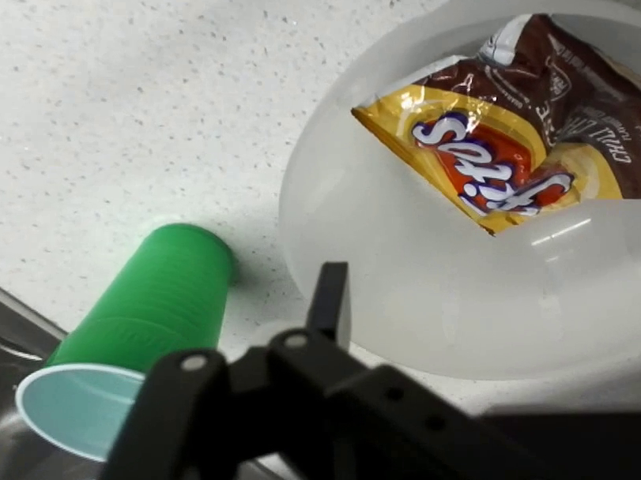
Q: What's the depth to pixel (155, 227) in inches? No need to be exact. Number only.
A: 14
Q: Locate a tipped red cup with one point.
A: Not in view
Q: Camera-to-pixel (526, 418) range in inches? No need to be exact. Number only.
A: 4
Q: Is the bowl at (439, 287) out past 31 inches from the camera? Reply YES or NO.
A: NO
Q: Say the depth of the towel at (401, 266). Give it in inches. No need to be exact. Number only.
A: Not in frame
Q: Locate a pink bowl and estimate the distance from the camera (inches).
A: Can't see any pink bowl
